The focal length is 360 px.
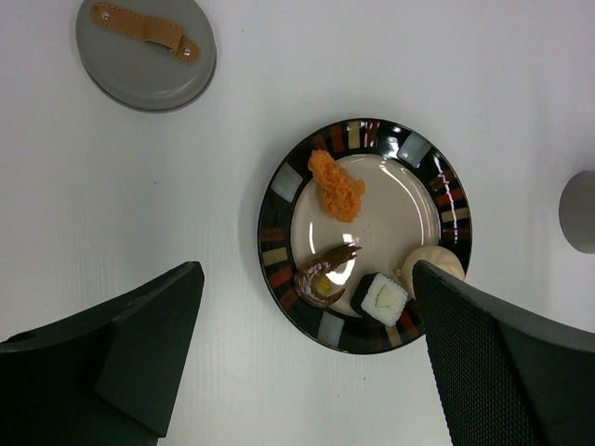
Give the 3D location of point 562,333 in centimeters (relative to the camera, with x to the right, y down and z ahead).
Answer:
(5.5, 2.3, 7.6)

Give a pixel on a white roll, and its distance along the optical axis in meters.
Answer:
(384, 297), 0.335 meters

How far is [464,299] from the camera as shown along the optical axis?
3.94 inches

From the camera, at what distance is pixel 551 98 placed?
0.44 m

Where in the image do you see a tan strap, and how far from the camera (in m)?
(144, 28), 0.284 m

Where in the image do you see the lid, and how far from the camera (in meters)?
[139, 74], 0.292 meters

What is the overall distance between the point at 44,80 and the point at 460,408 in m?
0.36

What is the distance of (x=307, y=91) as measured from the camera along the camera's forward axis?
0.35 meters

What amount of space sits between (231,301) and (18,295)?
167mm

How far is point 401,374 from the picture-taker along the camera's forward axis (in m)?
0.38

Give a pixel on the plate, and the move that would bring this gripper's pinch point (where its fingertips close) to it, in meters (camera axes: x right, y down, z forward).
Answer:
[446,195], offset (0.147, -0.048, 0.223)

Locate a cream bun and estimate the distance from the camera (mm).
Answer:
[438,256], 344 mm

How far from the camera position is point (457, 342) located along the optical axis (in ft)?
0.34

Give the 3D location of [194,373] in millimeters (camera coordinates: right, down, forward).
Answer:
(-95, 133, 320)

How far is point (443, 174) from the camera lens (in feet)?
1.21

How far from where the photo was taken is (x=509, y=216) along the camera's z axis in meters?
0.42

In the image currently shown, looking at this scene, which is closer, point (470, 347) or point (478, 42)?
point (470, 347)

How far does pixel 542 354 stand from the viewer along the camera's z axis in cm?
6.6

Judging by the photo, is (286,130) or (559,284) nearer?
(286,130)

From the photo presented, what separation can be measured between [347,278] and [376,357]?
9.4 centimetres

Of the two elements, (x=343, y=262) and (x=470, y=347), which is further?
(x=343, y=262)

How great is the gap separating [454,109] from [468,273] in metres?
0.18
